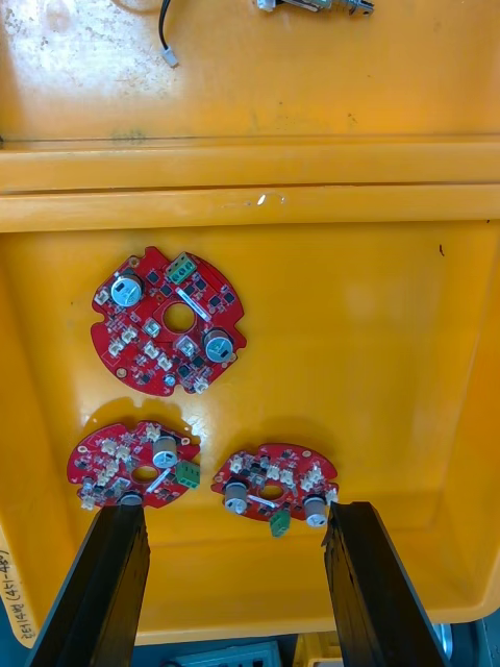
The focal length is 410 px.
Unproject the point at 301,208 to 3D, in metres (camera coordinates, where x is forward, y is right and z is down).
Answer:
(0.174, 0.026, -0.049)

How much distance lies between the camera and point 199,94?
21.2 cm

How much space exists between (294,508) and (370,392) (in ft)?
0.369

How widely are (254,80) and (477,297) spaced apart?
190 millimetres

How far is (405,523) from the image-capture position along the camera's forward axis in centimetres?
34.1

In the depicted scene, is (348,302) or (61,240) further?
(348,302)

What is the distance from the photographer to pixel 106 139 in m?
0.219

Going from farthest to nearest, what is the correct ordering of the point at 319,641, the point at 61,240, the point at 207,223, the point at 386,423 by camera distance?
the point at 319,641 → the point at 386,423 → the point at 61,240 → the point at 207,223

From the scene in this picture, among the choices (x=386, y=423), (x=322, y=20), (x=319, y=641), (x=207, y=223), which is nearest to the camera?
(x=207, y=223)

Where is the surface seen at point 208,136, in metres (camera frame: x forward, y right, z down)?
(0.221, -0.017, -0.101)

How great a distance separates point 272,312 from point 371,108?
0.127 metres

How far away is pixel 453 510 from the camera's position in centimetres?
31.6

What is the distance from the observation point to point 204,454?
302 mm

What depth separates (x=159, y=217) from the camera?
173 millimetres

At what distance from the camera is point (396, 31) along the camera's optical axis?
206 millimetres

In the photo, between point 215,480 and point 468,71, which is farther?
point 215,480

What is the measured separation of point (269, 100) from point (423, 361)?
0.193m

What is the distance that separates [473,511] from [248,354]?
7.84 inches

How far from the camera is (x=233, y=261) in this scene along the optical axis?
24.6 centimetres

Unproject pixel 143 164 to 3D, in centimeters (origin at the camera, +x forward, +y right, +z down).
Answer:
(16.5, -3.9, -6.5)

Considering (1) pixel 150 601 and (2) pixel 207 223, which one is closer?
(2) pixel 207 223

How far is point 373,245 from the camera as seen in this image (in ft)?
0.812

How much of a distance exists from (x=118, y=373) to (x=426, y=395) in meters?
0.214
